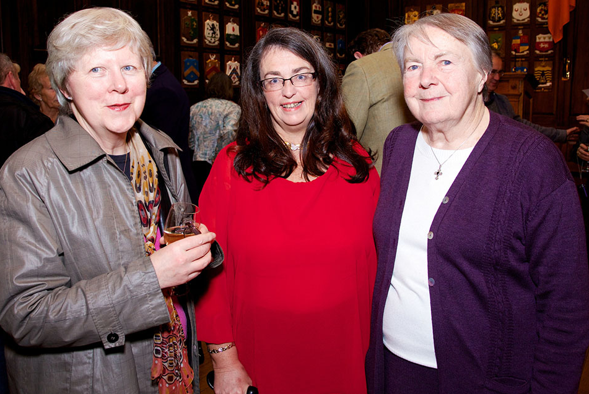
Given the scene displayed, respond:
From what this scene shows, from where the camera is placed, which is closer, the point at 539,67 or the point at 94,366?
the point at 94,366

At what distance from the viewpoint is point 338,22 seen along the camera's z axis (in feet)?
28.8

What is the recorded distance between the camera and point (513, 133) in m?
1.45

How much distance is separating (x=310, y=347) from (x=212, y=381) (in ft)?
1.29

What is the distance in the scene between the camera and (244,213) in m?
1.73

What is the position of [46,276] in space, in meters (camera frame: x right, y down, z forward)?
(-0.64, 0.21, 1.28)

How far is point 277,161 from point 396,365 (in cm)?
80

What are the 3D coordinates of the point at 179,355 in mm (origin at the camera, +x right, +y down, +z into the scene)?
(-367, 507, 1582)

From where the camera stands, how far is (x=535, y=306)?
141 cm

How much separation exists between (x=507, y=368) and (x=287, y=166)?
0.95 meters

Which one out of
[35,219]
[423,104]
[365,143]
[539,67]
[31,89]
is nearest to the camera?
[35,219]

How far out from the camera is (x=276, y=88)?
1810 millimetres

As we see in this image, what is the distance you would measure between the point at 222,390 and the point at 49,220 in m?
0.84

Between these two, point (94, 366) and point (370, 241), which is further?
point (370, 241)

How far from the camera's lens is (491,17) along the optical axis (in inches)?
339

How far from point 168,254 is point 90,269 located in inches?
8.7

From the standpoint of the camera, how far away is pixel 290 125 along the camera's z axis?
1.83 m

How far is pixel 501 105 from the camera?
4209 millimetres

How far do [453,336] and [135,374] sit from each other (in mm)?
937

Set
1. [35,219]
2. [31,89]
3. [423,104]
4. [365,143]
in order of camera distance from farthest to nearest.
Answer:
[31,89] > [365,143] > [423,104] > [35,219]

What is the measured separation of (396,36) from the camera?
5.47 ft

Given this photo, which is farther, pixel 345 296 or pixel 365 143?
pixel 365 143

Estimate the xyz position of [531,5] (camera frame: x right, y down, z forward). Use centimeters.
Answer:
(398, -322, 830)
